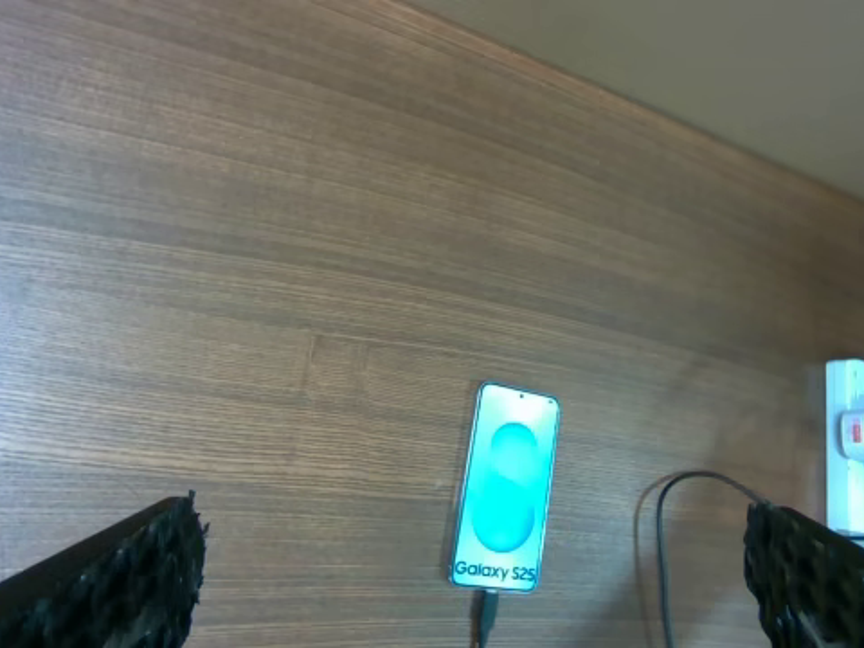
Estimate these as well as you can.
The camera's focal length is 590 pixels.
(1) Which way would a fan aimed from the socket at the phone push the air, right or left as seen by the camera?
[A] left
[B] right
Solution: [A] left
(2) Scanning the photo from right to left, which object comes up first: the phone or the socket?
[A] the socket
[B] the phone
Solution: [A] the socket
